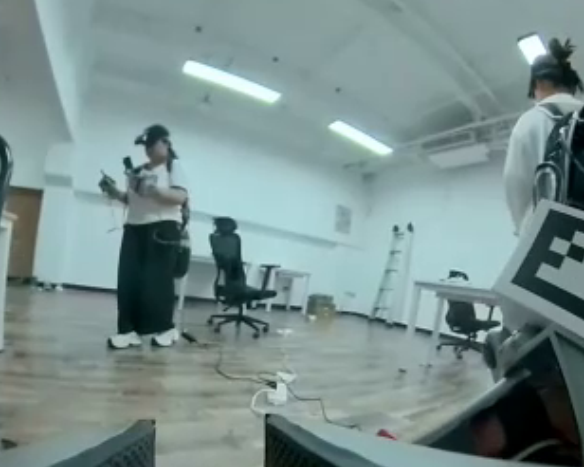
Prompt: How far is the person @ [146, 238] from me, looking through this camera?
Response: Approximately 5.2 feet.

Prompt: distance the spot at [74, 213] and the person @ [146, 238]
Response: Approximately 8.5 feet.

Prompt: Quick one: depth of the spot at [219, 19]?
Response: Approximately 9.7 feet.

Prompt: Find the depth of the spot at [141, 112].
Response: Approximately 12.3 feet.

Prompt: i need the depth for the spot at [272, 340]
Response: Approximately 7.5 feet.

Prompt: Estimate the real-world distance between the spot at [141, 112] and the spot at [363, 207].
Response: Approximately 14.9 feet.

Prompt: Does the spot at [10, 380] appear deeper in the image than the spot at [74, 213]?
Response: No.

